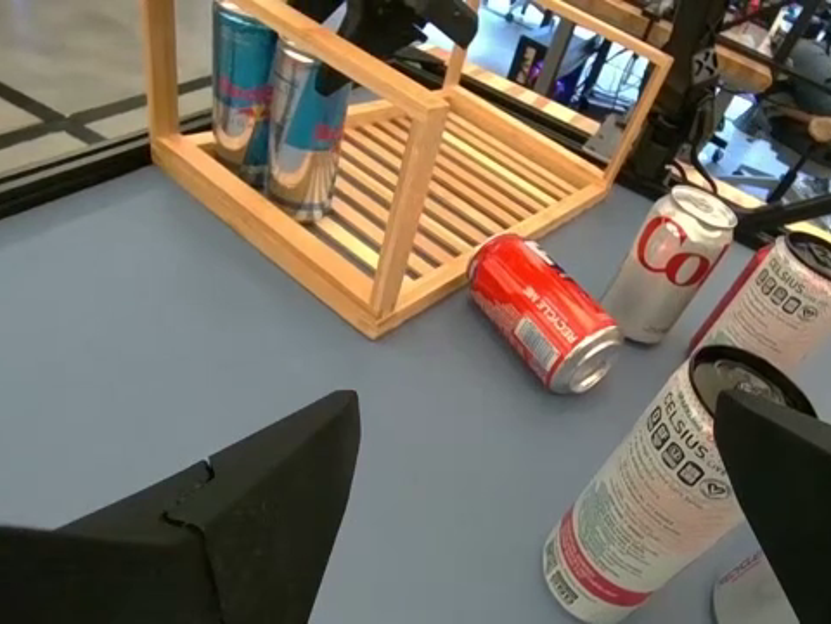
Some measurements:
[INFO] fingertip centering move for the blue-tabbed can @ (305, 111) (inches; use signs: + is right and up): [-5, +2]
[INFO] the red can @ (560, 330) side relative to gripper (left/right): right
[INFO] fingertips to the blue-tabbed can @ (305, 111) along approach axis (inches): 12
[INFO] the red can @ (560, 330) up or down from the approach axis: down
